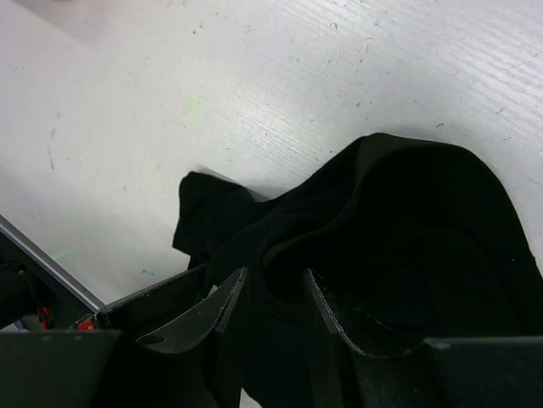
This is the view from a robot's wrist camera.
Along the optical axis, what's the offset from the surface at (240, 298) to the black underwear at (407, 238)?
Options: 6.8 cm | 15.5 cm | 10.3 cm
Answer: 6.8 cm
the depth at the surface at (353, 26)?
Options: 8.1 cm | 1.7 cm | 3.8 cm | 17.6 cm
Answer: 17.6 cm
Range to the surface at (215, 303)?
Options: 16.5 cm | 9.8 cm | 27.8 cm | 46.9 cm
Answer: 9.8 cm
